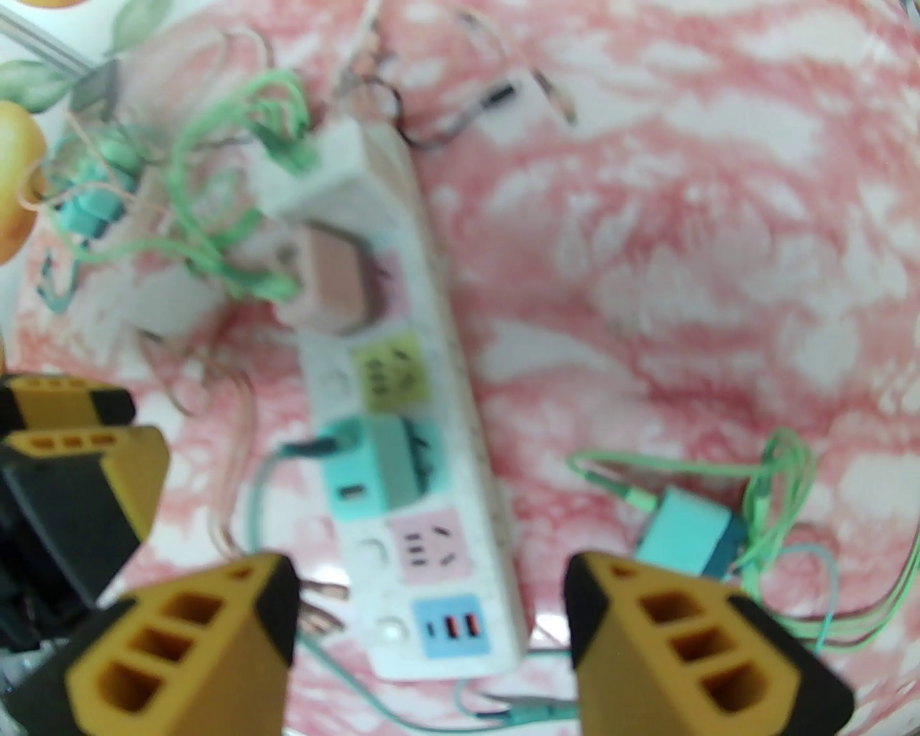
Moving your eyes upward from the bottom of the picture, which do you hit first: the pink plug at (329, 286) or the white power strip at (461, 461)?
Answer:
The white power strip.
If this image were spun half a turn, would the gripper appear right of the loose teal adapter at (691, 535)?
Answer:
Yes.
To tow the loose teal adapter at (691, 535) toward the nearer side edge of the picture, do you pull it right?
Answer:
Yes.
